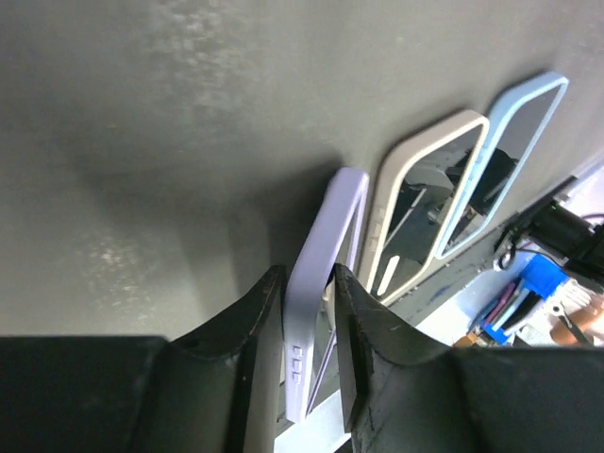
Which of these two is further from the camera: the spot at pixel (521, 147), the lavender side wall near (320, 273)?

spot at pixel (521, 147)

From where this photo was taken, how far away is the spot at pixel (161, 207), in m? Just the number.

0.114

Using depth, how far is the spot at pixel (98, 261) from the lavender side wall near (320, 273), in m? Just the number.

0.068

